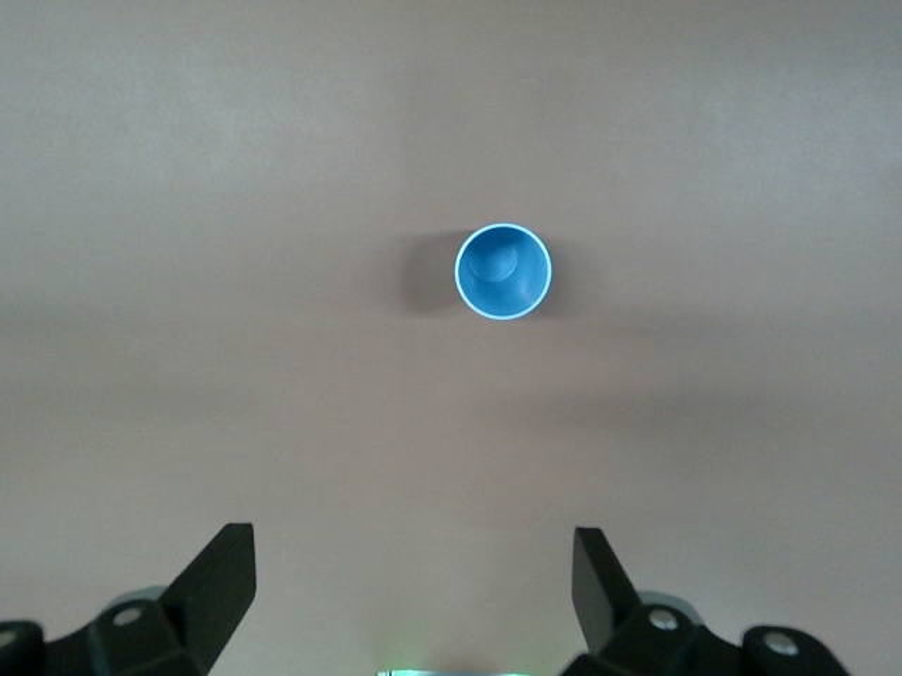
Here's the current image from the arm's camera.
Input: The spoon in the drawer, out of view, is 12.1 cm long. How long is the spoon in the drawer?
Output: The spoon in the drawer is 12.1 cm long.
Input: Tell me the sideways distance I'd have to cover to line up with the cup located at 503,272. Measure in centimetres.
Output: 6.3 centimetres to the right
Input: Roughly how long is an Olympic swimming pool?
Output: About 50 metres.
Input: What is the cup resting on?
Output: The cup is resting on a plain, greyish surface.
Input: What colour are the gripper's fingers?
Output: The gripper's fingers are black.
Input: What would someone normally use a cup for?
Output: A cup is normally used for holding drinks.
Input: How far away from the viewer does the cup located at 503,272 sit? Measure in centimetres.
Output: approximately 53.9 centimetres
